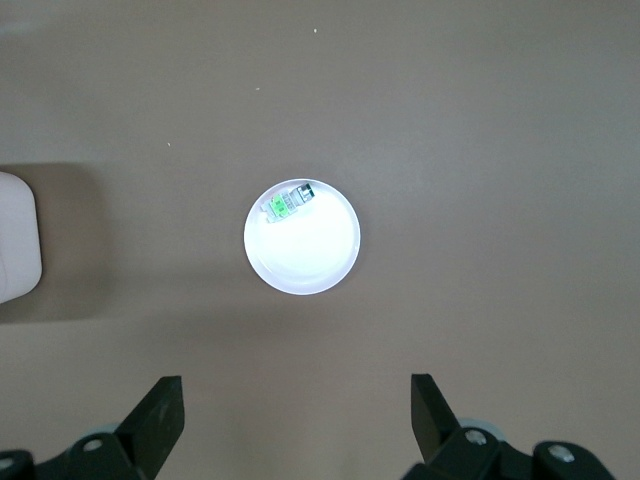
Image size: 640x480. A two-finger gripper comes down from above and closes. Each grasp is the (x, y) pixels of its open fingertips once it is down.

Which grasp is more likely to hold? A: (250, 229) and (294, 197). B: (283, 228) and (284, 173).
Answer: B

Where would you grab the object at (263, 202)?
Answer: [[245, 212], [299, 214]]

